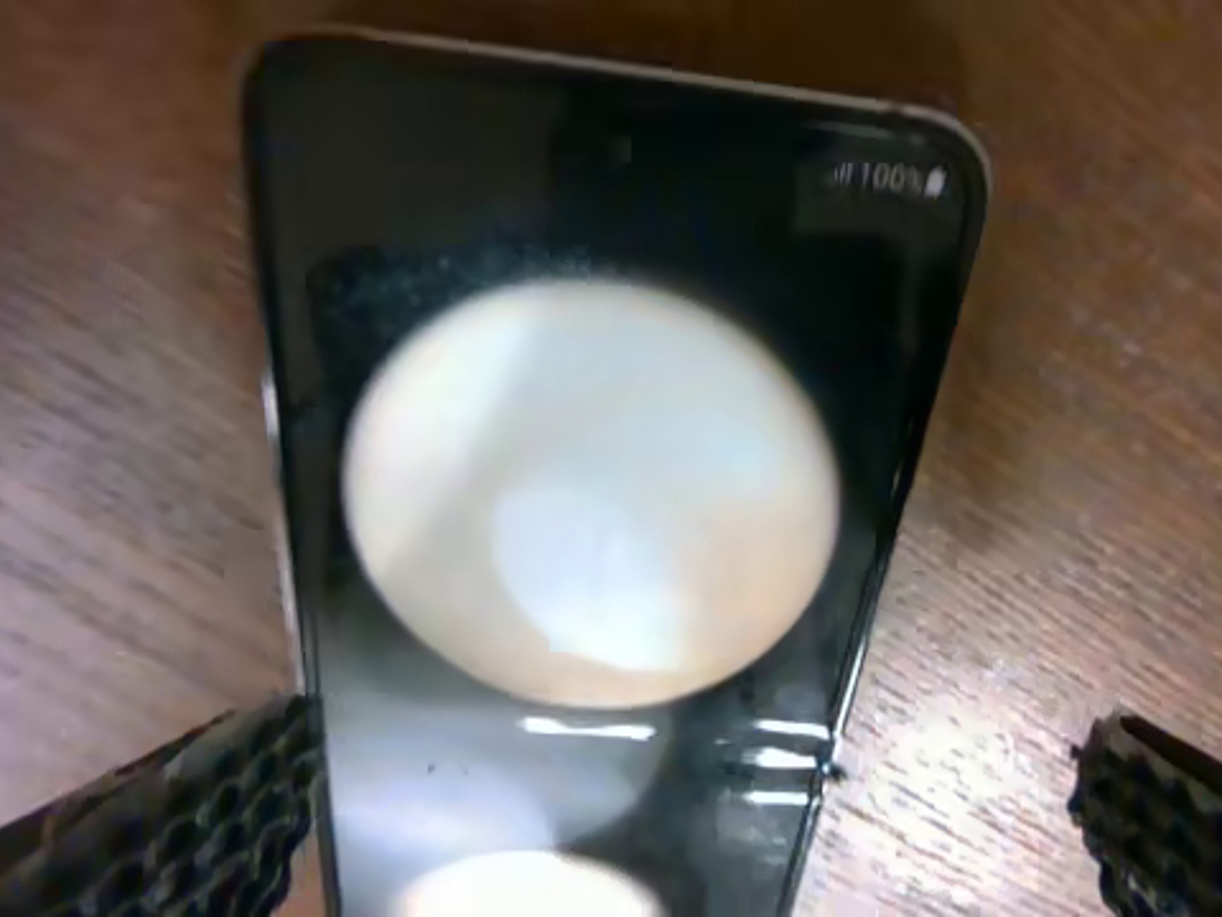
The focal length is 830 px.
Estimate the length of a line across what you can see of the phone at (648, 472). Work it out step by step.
Actual size ≈ 7.2 cm
Endpoints: (278, 472), (912, 472)
Apparent size = 912 − 278 = 634 px
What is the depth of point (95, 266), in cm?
8.9
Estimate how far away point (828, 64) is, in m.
0.082
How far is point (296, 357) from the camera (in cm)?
8.7
